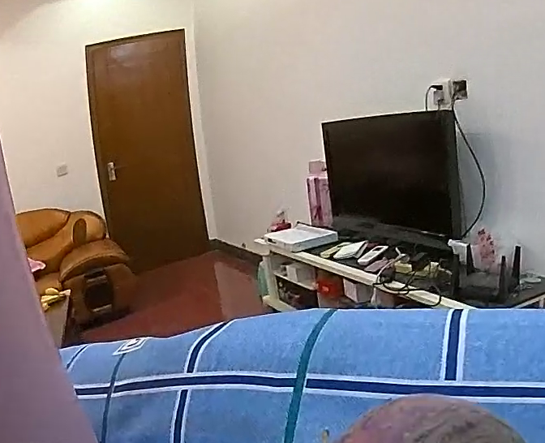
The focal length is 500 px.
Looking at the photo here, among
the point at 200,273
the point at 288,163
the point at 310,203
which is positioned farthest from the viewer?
the point at 200,273

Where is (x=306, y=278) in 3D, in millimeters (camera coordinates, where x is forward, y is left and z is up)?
(2190, -153, -253)

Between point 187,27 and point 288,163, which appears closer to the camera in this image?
point 288,163

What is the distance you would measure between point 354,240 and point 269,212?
132.9 centimetres

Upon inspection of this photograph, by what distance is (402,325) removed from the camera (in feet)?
0.852

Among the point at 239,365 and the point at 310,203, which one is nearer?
the point at 239,365

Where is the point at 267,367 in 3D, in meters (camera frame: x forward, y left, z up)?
(0.268, 0.004, -0.080)

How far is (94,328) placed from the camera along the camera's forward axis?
3134 millimetres

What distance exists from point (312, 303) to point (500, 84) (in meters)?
1.227

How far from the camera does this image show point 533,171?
1.398 meters

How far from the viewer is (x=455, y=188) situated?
1.574 m

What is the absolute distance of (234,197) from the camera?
3.913 meters

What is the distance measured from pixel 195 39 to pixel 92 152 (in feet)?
4.298

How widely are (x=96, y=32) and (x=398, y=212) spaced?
349.4cm

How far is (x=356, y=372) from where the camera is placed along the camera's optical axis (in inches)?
9.59

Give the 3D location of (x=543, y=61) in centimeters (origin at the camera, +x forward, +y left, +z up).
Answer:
(130.0, -75.4, 53.5)

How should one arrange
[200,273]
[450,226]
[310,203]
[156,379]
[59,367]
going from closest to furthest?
[59,367], [156,379], [450,226], [310,203], [200,273]

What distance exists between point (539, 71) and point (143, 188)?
3580 mm

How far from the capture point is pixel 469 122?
1625mm

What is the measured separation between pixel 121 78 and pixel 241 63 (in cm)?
135.0

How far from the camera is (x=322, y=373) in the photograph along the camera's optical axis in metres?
0.251

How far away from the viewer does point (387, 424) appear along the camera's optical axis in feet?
0.280
